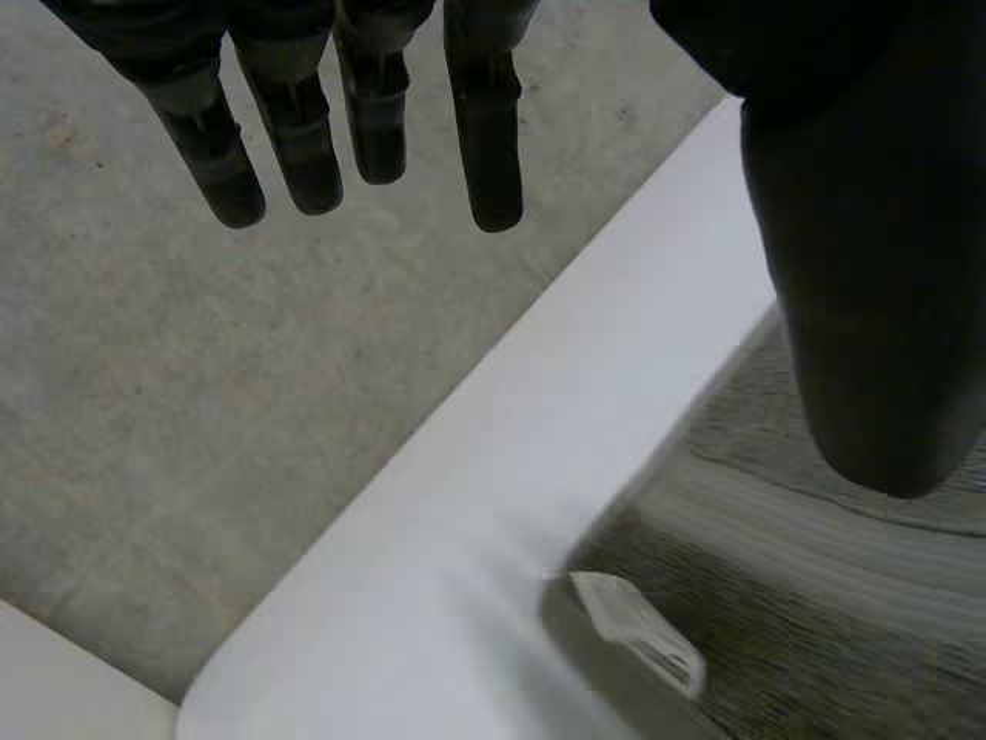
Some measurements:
Would you say the white tag is wider than 4 cm? True or false?
false
Which lies at a shorter distance from the camera: the towel or the white tag?
The towel, I think.
